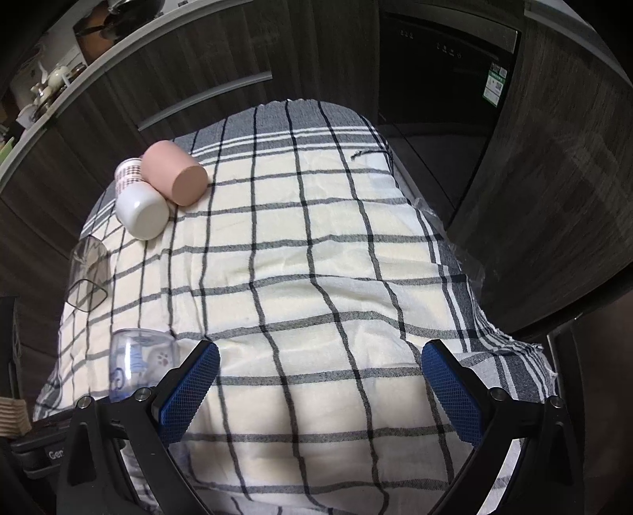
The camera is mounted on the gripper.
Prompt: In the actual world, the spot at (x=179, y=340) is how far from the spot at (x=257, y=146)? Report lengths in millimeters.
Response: Roughly 291 mm

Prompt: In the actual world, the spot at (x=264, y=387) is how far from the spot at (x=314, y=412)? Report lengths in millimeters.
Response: Roughly 47 mm

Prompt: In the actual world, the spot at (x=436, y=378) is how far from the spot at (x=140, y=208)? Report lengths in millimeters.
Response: Roughly 326 mm

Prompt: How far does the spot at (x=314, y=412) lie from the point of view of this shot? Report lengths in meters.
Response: Roughly 0.171 m

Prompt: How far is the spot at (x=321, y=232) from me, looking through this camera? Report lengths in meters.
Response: Roughly 0.245 m

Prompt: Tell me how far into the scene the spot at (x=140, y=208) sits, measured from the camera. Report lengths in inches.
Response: Roughly 9.0 in

